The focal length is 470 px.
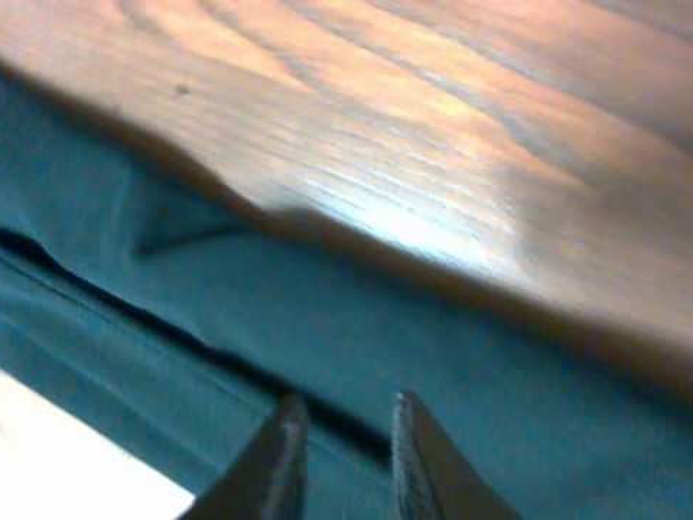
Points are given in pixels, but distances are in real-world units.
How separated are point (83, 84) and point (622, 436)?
10.16 inches

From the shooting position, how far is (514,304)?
0.155 meters

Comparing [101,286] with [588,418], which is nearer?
[588,418]

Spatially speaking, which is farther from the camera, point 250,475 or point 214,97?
point 214,97

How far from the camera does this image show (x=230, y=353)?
0.193 meters

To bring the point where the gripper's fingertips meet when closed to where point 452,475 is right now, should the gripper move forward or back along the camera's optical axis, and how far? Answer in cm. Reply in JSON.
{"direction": "back", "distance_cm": 3.3}

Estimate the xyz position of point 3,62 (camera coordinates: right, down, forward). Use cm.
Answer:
(-17.5, -10.0, 23.7)

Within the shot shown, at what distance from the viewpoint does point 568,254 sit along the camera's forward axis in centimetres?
14.7

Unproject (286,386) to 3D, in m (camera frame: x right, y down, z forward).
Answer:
(-0.024, 0.050, 0.185)

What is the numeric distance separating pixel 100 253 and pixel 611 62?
0.668ft

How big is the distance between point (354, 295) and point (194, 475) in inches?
4.84

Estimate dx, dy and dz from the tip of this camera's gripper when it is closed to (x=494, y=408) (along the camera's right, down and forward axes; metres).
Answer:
(0.048, 0.014, 0.056)

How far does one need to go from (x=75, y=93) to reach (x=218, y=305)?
12.9 cm

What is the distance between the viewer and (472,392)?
0.506 feet

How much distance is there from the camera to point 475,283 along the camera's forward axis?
159mm

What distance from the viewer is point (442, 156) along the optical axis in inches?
6.22

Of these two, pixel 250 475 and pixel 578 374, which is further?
pixel 578 374

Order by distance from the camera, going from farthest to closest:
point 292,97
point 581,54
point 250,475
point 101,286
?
point 101,286
point 292,97
point 581,54
point 250,475

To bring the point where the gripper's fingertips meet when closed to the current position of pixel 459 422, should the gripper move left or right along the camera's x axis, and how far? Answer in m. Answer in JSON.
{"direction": "right", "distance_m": 0.038}

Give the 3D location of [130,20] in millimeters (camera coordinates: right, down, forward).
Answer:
(-94, -104, 202)

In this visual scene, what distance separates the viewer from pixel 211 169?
0.642 feet

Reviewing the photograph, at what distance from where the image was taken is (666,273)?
5.39 inches

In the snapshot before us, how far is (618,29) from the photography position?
5.26 inches

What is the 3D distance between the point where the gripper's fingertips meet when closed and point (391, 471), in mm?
91

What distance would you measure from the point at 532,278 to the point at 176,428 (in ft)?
0.542

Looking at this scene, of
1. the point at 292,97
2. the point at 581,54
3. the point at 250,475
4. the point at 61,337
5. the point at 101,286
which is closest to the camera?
the point at 250,475
